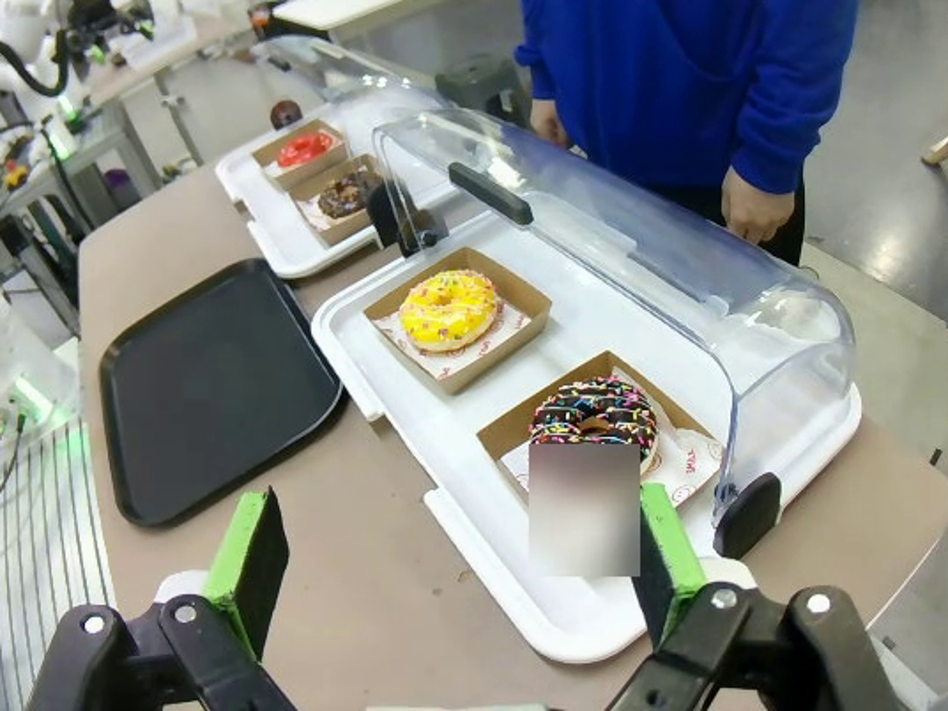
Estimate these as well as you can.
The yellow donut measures 9.0 centimetres across.
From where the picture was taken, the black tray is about 64.0 centimetres away.
